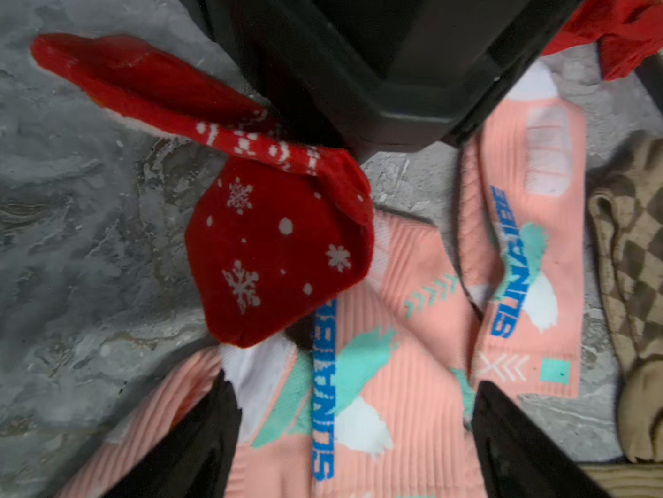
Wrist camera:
Say whether the arm needs to shift left or right to align with the red snowflake sock at (281, 224).
Answer:
left
relative position of the black toolbox at (384, 48) wrt fingertips in gripper coords
Answer in cm. Use signs: + is right and down and forward.
Answer:
0.7, -8.9, 2.5
What's the z-distance of the red snowflake sock at (281, 224) from the camera (cm)?
Answer:
14.0
My hand camera: how far up or down to the red snowflake sock at (281, 224) from my aim (cm)? Positive means down.
Answer:
-2.4
